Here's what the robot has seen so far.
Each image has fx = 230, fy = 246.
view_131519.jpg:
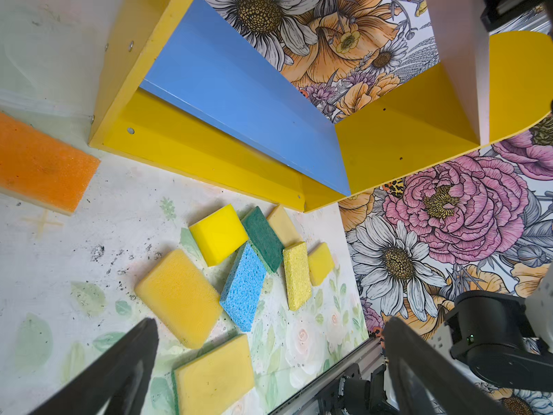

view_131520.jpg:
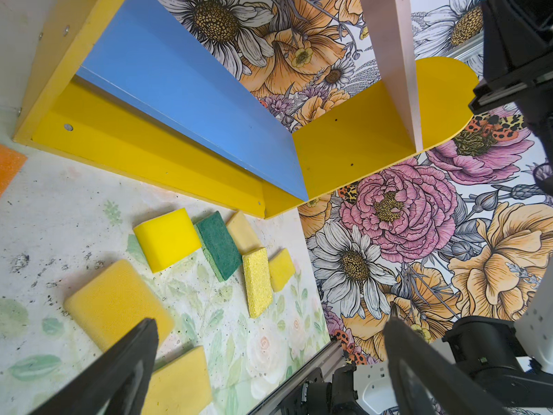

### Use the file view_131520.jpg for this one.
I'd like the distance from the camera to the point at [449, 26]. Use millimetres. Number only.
684

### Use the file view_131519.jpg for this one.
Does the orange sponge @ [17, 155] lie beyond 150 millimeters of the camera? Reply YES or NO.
YES

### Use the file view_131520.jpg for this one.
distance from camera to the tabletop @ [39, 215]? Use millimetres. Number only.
257

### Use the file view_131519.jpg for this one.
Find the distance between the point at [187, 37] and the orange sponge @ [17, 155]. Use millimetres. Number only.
218

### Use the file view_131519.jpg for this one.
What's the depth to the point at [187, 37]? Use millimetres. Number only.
284

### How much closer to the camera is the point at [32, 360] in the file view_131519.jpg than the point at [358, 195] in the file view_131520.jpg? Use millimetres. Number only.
663

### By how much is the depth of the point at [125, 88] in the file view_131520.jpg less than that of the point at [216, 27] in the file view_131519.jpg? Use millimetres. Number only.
107

